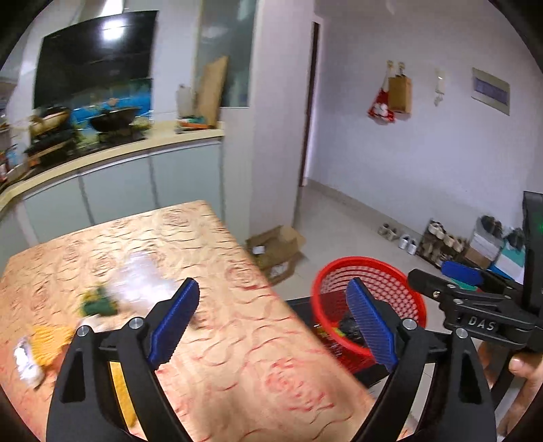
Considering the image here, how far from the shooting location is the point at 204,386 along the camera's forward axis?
16.6 cm

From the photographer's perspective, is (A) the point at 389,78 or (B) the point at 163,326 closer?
(B) the point at 163,326

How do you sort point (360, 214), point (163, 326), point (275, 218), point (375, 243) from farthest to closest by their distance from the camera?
point (360, 214) > point (375, 243) > point (275, 218) > point (163, 326)

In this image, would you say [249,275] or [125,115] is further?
[125,115]

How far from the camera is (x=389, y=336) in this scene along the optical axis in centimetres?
6.3

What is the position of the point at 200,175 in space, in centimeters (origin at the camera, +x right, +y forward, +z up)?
(-37.4, 104.8, 26.7)

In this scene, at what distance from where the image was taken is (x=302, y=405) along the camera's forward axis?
0.156 meters

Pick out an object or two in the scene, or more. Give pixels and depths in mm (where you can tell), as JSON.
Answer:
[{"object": "table", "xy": [217, 272], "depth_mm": 315}, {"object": "open cardboard box", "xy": [277, 250], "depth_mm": 1095}, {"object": "green wrapper", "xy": [98, 301], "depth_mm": 203}, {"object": "white wrapper", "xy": [25, 360]}, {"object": "kitchen counter", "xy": [112, 155], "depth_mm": 693}, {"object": "yellow wrapper", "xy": [51, 340]}]

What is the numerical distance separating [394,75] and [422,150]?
729mm

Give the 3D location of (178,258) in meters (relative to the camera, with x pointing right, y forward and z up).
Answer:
(-0.160, 0.332, -0.056)

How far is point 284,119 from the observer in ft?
2.897

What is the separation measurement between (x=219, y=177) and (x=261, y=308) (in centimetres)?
98.2

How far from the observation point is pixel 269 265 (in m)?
1.060

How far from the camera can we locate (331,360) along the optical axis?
20.3cm

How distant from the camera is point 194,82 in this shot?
1.171 meters

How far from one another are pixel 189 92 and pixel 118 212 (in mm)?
932

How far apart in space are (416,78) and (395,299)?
1888 mm

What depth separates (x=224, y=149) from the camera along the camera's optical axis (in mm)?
1029
